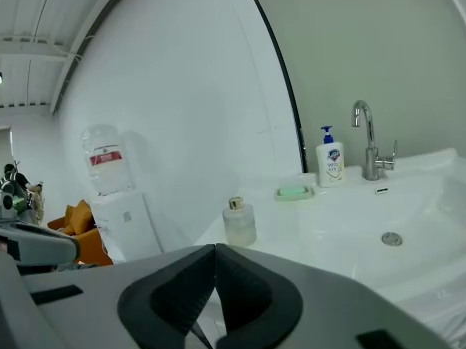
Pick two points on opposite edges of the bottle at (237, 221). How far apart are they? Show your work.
Physical size ≈ 6.1 cm
Endpoints: (224, 224), (254, 219)
Size in the image = √((254 - 224)² + (224 - 219)²) = 30 px
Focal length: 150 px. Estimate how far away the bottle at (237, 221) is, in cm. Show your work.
Distance = focal length · physical size / size in the image = 150 · 6.1 / 30 = 30.5 cm
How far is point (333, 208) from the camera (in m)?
0.365
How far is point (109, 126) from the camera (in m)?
0.911
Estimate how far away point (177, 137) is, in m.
0.798
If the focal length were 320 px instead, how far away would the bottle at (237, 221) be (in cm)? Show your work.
Distance = focal length · physical size / size in the image = 320 · 6.1 / 30 = 65.1 cm
